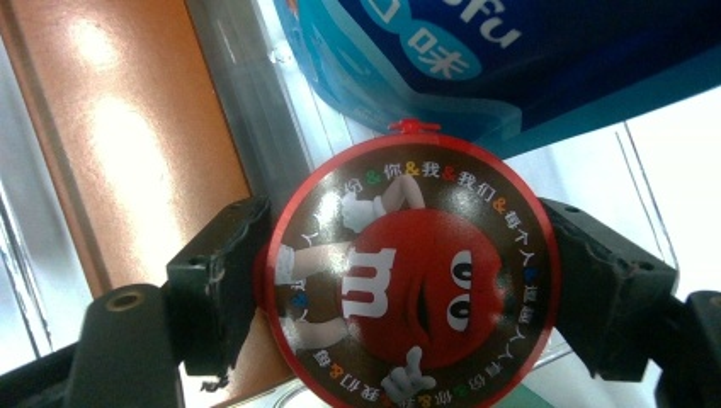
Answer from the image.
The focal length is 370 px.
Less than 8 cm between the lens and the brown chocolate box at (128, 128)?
Nope.
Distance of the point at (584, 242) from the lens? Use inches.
2.9 in.
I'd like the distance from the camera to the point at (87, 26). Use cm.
9.9 cm.
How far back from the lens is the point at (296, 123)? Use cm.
16.8 cm.
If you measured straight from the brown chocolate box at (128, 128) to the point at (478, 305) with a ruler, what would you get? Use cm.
9.9 cm.
